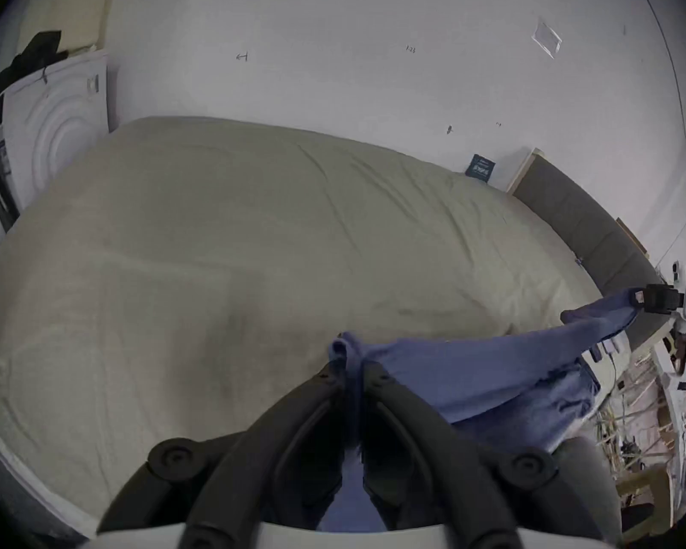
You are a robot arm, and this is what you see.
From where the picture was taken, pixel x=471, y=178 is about 1073 millimetres away.
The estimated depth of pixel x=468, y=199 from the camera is 805 millimetres.
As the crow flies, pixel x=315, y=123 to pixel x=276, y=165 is 489 millimetres.
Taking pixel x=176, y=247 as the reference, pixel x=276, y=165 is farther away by 246 millimetres.
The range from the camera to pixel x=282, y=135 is 747 millimetres.
